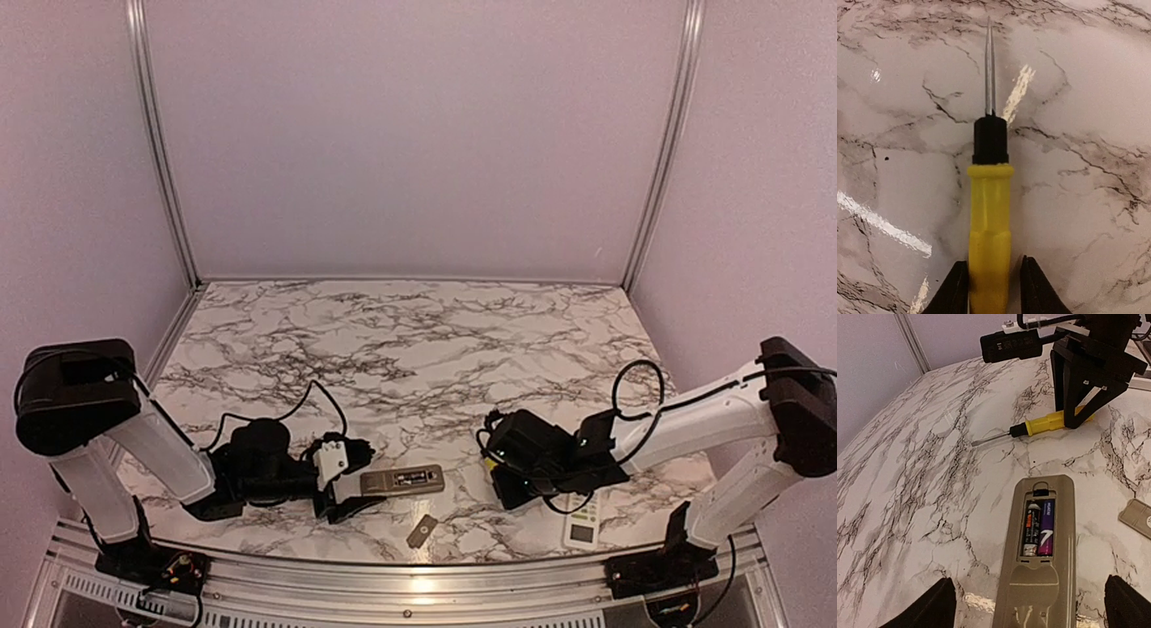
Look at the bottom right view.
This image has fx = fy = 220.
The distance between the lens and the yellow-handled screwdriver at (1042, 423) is 24cm.
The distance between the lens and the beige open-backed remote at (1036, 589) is 12cm.
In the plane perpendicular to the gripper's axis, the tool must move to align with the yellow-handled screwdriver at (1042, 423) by 2cm to the right and 4cm up.
